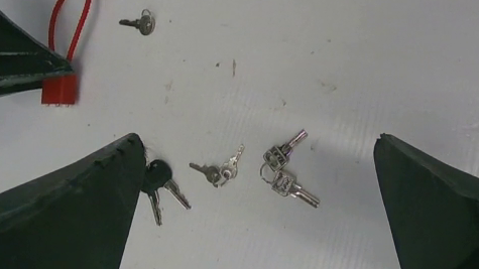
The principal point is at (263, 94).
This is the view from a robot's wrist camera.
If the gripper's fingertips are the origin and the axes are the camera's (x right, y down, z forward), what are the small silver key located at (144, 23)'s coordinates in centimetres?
(-11.5, -8.7, 23.3)
